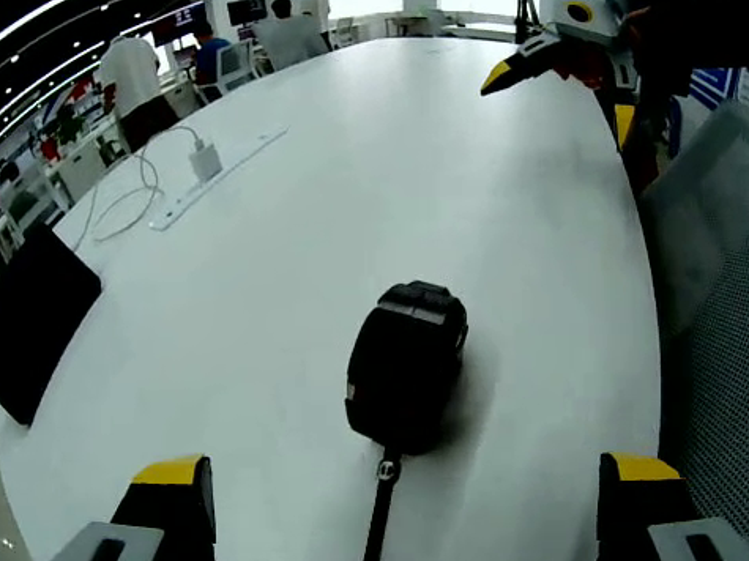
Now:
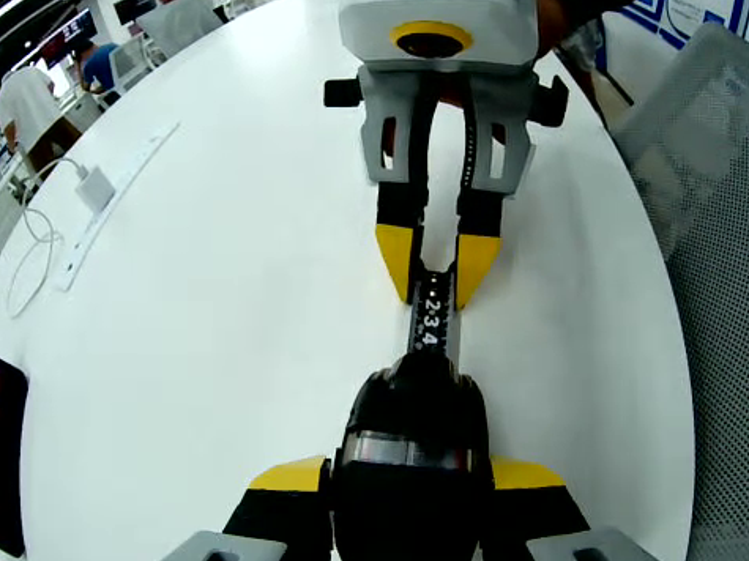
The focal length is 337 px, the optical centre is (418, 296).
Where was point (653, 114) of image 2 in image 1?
[679, 173]
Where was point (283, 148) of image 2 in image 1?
[375, 165]
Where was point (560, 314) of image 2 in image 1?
[560, 312]
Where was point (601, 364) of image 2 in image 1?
[586, 354]
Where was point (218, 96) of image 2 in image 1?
[325, 114]
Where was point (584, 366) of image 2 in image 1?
[571, 352]
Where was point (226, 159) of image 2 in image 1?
[328, 164]
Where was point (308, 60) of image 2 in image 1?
[405, 99]
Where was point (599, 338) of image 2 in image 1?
[589, 335]
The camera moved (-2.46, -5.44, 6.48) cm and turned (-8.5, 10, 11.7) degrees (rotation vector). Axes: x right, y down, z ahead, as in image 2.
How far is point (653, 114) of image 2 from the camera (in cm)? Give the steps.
In image 1: (679, 173)
Lens distortion: too large to triangulate
Depth ≈ 24.6 cm
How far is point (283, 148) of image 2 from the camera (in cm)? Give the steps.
In image 1: (375, 165)
Lens distortion: too large to triangulate
Depth ≈ 28.9 cm
